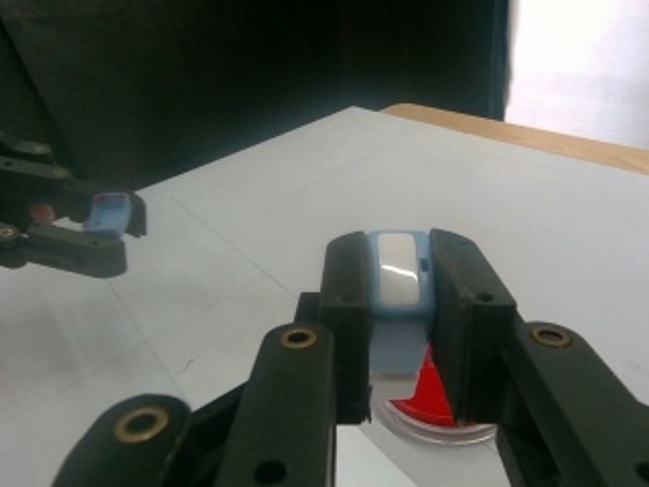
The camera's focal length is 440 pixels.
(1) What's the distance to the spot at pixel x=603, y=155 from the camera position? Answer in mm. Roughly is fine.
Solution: 442
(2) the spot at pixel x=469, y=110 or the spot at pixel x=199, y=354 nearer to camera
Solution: spot at pixel x=199, y=354
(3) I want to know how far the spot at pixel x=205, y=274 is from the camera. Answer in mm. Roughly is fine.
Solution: 348
